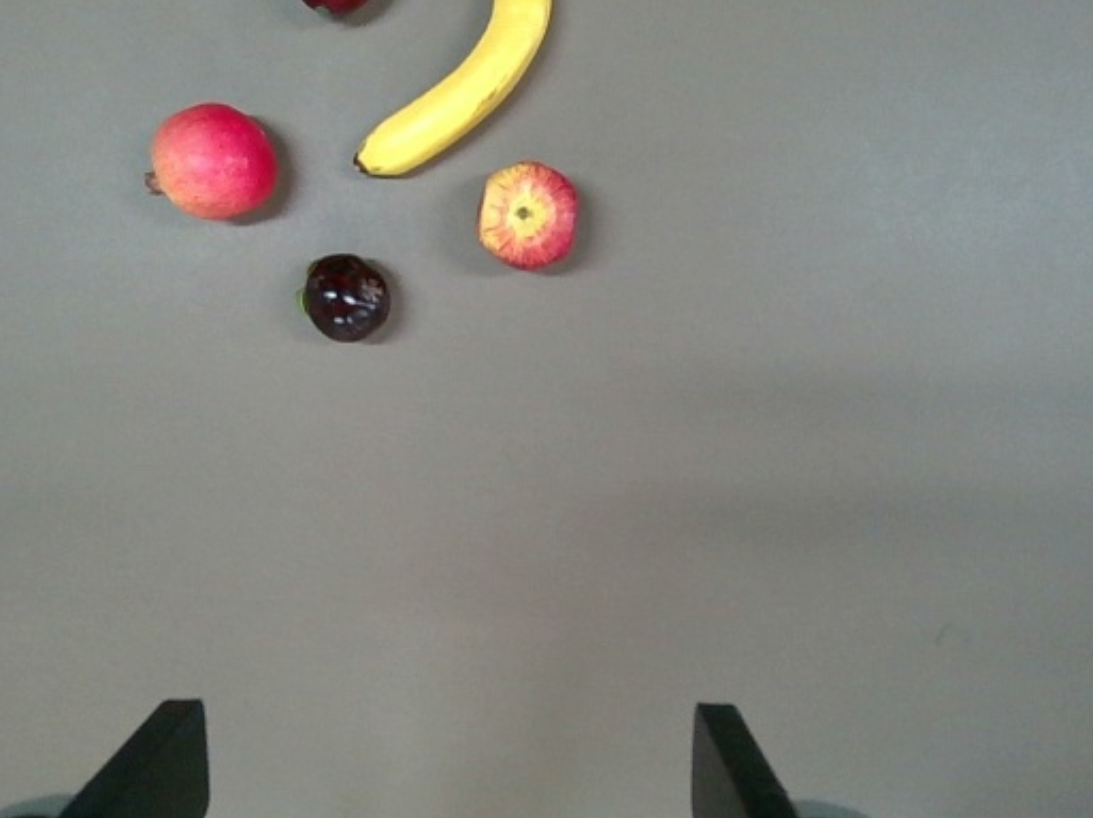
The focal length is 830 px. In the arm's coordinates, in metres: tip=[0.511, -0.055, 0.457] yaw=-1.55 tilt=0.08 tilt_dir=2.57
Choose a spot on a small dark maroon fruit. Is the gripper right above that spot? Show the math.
Small dark maroon fruit: at (346, 297)
Where the gripper would land: (516, 419)
Error right in the picture ≈ -0.113 m
Error up in the picture ≈ 0.093 m
Picture right, in the arm's axes = (cos(yaw), sin(yaw)) = (cos(-1.55), sin(-1.55)) = (0.021, -1.000)
Picture up, in the arm's axes = (-sin(yaw), cos(yaw)) = (1.000, 0.021)
Move = error right × picture right + error up × picture up = -0.113 × (0.021, -1.000) + 0.093 × (1.000, 0.021) = (0.091, 0.115) m
Goal = tip + move = (0.511, -0.055) + (0.091, 0.115) = (0.602, 0.060) m
Distance to move = √(0.091² + 0.115²) = 0.147 m
Lined up (within 0.02 m)? 0.147 ≥ 0.02, so no
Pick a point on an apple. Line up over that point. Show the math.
Apple: at (529, 205)
Where the gripper would land: (516, 419)
Error right in the picture ≈ 0.013 m
Error up in the picture ≈ 0.149 m
Picture right, in the arm's axes = (cos(yaw), sin(yaw)) = (cos(-1.55), sin(-1.55)) = (0.021, -1.000)
Picture up, in the arm's axes = (-sin(yaw), cos(yaw)) = (1.000, 0.021)
Move = error right × picture right + error up × picture up = 0.013 × (0.021, -1.000) + 0.149 × (1.000, 0.021) = (0.149, -0.010) m
Goal = tip + move = (0.511, -0.055) + (0.149, -0.010) = (0.660, -0.065) m
Distance to move = √(0.149² + (-0.010)²) = 0.149 m
Lined up already (within 0.02 m)? 0.149 ≥ 0.02, so no
